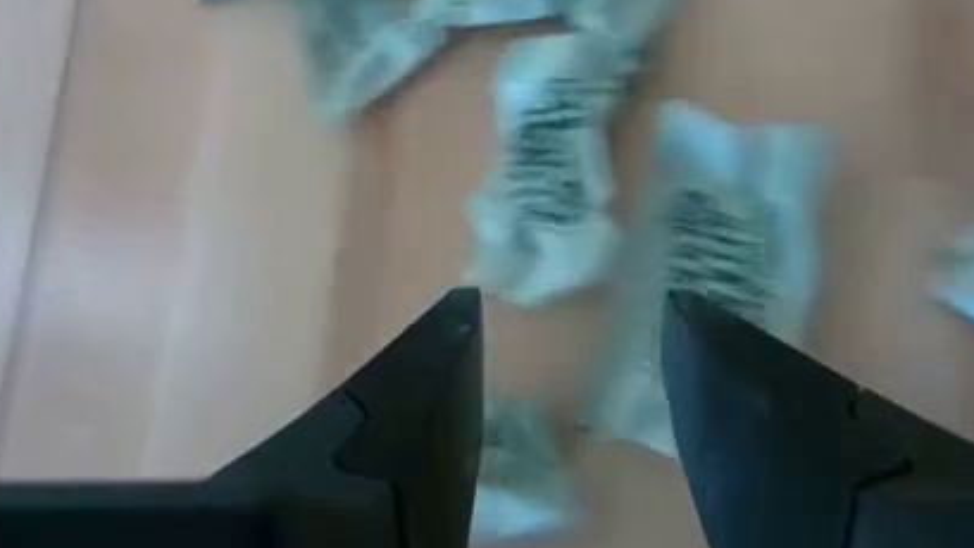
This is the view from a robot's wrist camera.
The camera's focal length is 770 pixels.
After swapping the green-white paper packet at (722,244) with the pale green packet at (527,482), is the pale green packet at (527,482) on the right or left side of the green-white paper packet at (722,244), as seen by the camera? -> right
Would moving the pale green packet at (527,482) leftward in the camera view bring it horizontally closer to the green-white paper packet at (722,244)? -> no
